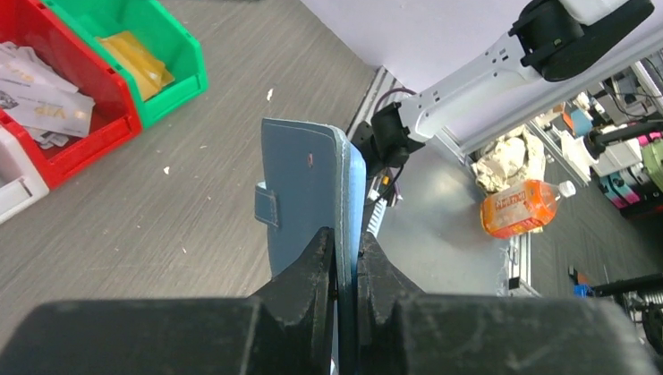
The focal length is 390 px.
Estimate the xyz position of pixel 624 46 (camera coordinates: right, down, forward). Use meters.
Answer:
(0.552, -0.265, 0.699)

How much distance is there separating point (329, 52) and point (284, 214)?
2.316 feet

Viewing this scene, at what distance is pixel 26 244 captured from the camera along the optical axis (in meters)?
0.39

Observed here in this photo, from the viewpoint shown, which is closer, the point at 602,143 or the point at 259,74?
the point at 259,74

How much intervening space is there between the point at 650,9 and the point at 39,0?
0.63 metres

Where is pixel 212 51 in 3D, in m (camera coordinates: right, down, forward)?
(-0.189, -0.217, 0.623)

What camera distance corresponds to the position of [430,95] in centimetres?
57.2

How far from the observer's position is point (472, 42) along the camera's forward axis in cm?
78.9

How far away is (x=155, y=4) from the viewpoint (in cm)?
49.1

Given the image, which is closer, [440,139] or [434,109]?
[434,109]

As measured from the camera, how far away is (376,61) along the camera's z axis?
0.89m

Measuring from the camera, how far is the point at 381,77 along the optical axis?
34.99 inches

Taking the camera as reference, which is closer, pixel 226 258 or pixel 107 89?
pixel 107 89

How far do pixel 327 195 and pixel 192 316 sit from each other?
0.11 m

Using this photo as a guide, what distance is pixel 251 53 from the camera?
2.213 ft

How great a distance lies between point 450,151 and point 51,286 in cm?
81.3

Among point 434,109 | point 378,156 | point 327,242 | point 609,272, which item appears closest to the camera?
point 327,242

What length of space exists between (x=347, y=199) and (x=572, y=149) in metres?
1.54

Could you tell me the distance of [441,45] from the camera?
32.12 inches

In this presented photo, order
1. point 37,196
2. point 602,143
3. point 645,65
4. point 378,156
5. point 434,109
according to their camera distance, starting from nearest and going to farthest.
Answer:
point 37,196
point 434,109
point 378,156
point 645,65
point 602,143

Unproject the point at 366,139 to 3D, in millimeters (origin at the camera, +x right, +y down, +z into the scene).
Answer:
(61, -84, 671)

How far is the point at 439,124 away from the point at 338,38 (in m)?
0.38

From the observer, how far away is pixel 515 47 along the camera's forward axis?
485mm
